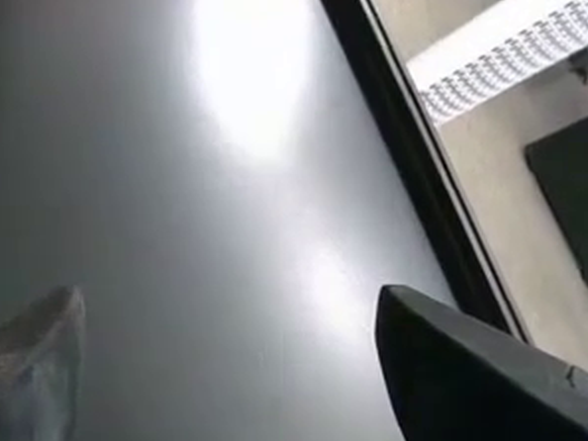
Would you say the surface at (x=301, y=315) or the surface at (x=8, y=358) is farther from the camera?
surface at (x=301, y=315)

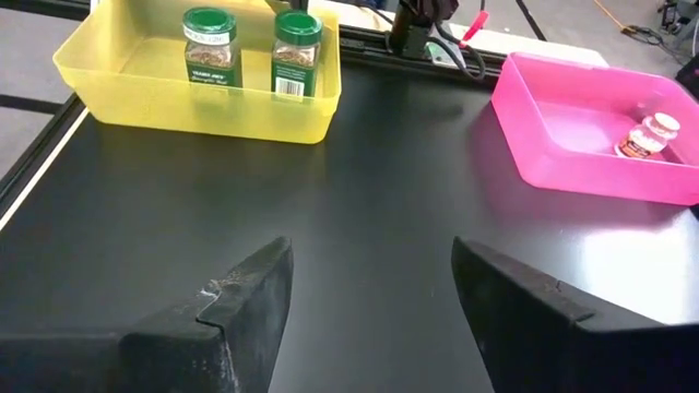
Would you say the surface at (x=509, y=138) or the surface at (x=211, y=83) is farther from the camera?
surface at (x=509, y=138)

